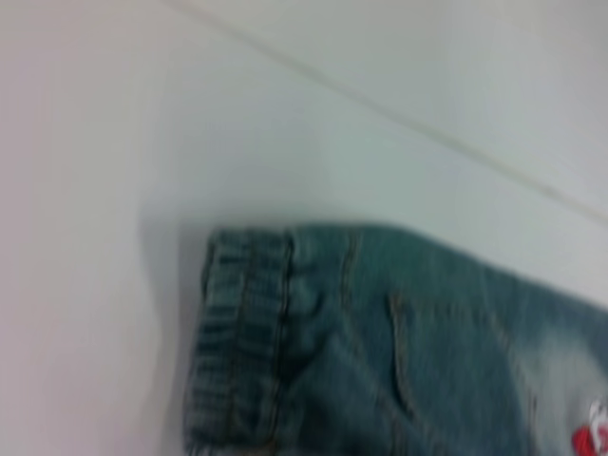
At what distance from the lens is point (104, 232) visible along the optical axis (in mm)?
250

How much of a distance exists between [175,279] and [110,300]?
0.103 ft

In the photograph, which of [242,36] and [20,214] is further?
[242,36]

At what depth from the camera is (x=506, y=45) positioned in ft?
1.917

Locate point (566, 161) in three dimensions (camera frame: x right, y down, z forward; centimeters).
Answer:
(26.4, -6.7, 57.2)

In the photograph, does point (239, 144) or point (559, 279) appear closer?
point (239, 144)

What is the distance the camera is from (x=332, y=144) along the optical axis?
0.365 meters

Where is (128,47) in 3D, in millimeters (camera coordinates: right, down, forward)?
(-85, -92, 293)

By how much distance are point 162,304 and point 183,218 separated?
0.148 ft

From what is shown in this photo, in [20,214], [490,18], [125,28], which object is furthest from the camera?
[490,18]

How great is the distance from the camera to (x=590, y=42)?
755 millimetres

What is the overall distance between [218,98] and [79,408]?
0.176m

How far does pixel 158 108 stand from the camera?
29.1 centimetres

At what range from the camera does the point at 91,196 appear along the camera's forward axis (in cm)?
25.3

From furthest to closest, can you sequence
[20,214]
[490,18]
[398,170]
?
[490,18] > [398,170] > [20,214]

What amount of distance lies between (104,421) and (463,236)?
28.5 cm

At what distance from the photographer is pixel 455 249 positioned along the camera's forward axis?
0.401m

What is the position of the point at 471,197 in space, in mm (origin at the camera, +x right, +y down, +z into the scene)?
(133, -26, 444)

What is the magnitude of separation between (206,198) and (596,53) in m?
0.666

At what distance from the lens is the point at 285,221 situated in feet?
1.037

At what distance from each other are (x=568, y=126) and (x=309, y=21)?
0.349m

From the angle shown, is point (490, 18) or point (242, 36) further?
point (490, 18)

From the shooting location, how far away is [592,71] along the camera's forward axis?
0.716 meters
